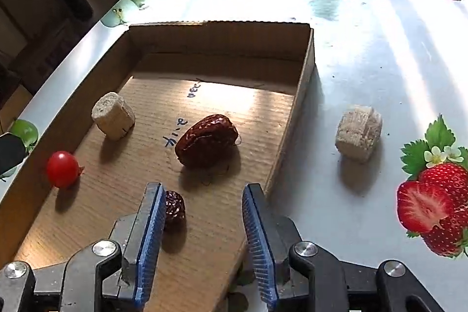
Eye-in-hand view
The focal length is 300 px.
estimated depth of the dark red date-like fruit @ (x=209, y=138)	19.9 centimetres.
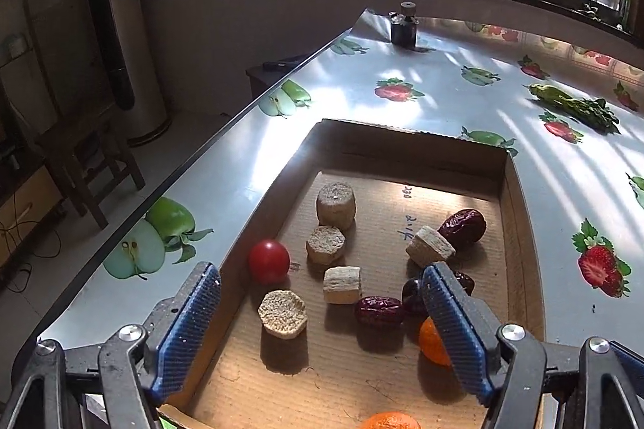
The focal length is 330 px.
estimated depth of the shallow cardboard tray	16.0 centimetres.
